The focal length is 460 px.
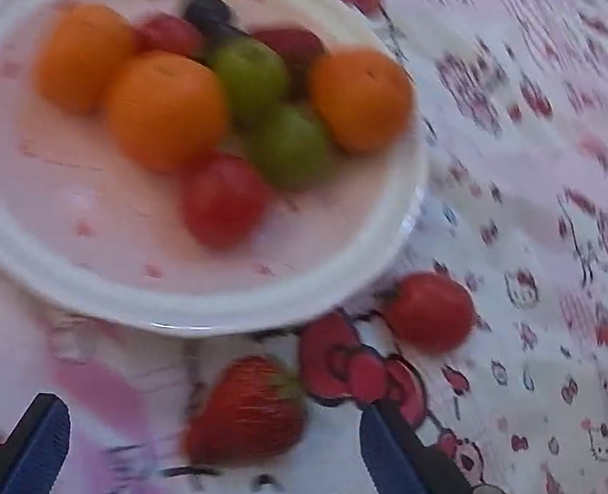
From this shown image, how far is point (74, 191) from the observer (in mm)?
152

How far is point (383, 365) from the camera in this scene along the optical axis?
163mm

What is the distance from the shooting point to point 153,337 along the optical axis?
0.137 m

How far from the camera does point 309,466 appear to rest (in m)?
0.137

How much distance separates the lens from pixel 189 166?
6.08 inches

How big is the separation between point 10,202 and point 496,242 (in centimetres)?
20.4

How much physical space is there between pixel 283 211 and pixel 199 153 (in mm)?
42

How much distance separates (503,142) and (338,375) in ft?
0.544

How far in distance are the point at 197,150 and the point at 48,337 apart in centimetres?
8.0

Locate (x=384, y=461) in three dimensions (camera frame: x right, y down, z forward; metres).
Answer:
(0.020, 0.049, 0.097)

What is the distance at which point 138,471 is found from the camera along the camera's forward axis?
0.123 meters

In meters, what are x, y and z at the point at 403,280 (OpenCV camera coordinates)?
(0.037, 0.012, 0.168)

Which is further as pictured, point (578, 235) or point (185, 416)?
point (578, 235)

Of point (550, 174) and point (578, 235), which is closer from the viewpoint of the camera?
point (578, 235)

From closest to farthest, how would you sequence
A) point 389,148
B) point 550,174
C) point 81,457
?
1. point 81,457
2. point 389,148
3. point 550,174

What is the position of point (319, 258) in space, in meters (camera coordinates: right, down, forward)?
(0.006, 0.004, 0.164)

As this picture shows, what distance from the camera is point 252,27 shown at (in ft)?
0.693

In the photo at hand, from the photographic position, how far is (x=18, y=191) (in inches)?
5.45

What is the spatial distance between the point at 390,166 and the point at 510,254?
0.074 metres

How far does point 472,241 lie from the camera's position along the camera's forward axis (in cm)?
20.3

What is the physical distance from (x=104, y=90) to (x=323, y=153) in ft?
0.279

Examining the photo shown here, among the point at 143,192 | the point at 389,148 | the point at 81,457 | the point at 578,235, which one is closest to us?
the point at 81,457

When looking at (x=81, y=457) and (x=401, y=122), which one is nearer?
(x=81, y=457)
